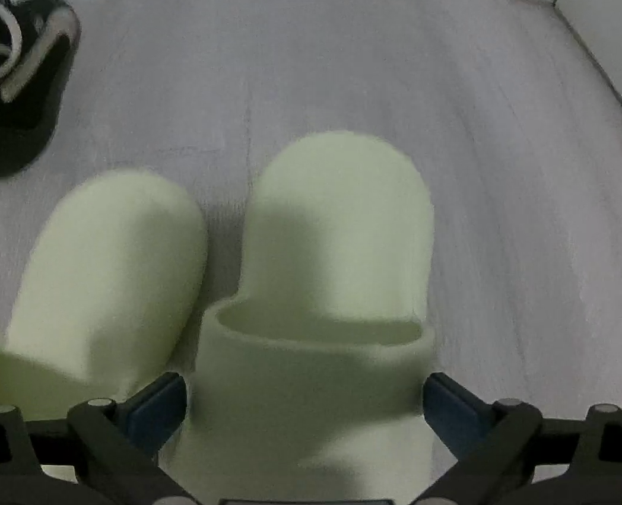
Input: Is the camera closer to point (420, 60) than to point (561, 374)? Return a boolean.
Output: false
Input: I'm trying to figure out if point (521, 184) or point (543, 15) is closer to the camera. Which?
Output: point (521, 184)
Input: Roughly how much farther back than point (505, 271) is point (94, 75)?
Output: 7.6cm
